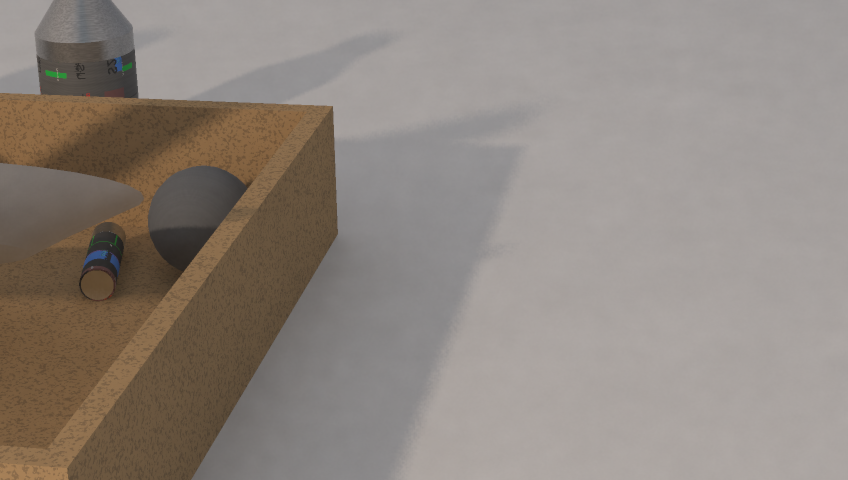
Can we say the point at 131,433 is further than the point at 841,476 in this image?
No

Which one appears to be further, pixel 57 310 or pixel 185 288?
pixel 57 310

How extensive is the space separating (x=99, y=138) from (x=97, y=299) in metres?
0.12

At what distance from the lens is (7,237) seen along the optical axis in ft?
2.45

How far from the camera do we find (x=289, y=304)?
88.9 cm

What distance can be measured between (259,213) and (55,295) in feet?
0.49

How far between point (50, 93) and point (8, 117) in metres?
0.09

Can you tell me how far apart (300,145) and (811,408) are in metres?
0.29

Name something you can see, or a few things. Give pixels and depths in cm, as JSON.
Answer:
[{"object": "ball", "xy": [191, 211], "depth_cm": 89.8}]

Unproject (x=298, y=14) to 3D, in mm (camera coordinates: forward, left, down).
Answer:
(1431, 101, -182)

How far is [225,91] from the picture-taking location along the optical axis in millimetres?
1241

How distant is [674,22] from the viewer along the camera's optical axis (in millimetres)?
1389

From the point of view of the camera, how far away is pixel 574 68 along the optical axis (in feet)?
4.20

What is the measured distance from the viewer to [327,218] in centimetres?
96.3

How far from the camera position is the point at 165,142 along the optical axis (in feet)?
3.20

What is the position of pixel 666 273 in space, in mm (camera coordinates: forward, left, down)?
(931, -127, 18)

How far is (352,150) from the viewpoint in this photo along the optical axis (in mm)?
1121

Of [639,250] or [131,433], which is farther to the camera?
[639,250]
